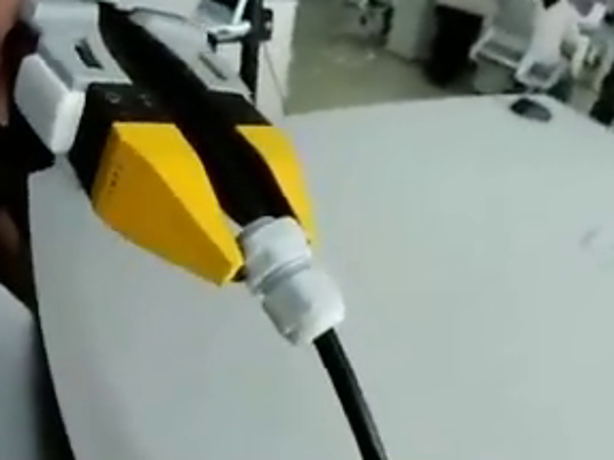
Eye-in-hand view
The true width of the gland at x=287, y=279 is 17 mm.
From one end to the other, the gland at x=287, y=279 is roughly 33 mm.
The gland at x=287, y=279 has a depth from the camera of 110 mm.
